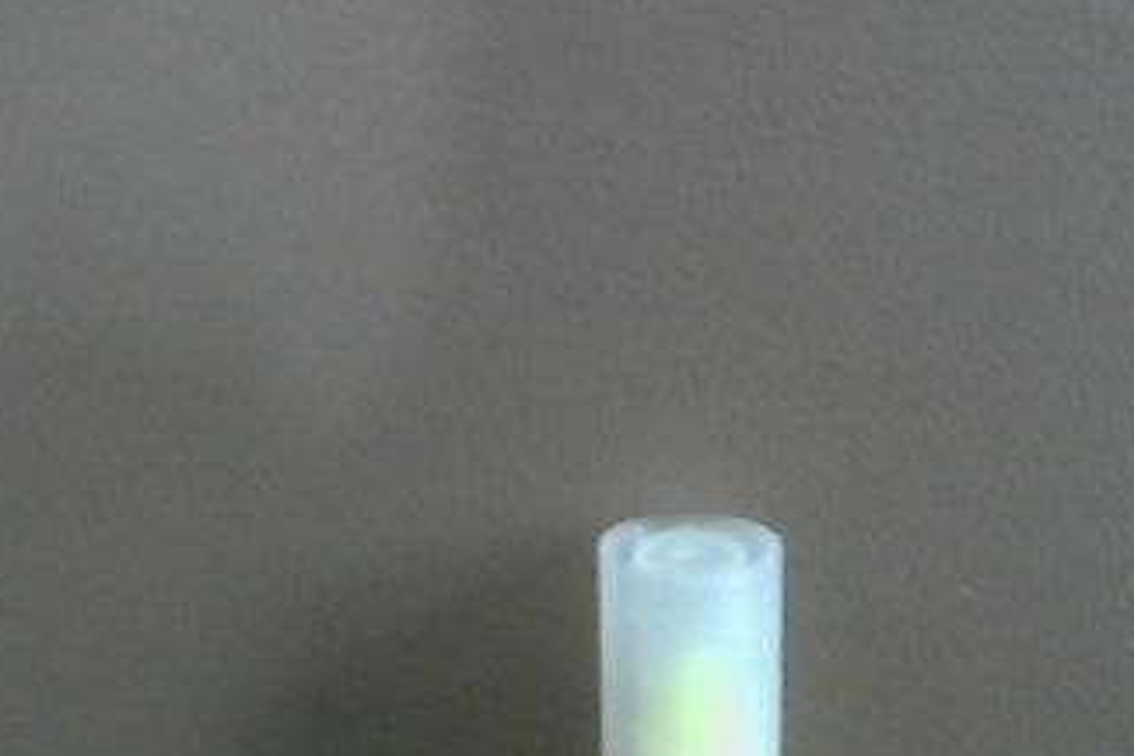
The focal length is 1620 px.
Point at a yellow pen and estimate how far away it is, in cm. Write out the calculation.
Position in the image: (687, 582)
Opposite edges: (603, 755), (778, 755)
Span in pixels = 778 - 603 = 175 px
Real span ≈ 1.6 cm
Distance = focal length * real span / span in pixels = 1620 * 1.6 / 175 = 14.8 cm
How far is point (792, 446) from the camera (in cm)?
14.6
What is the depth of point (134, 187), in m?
0.143
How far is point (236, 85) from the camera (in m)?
0.142
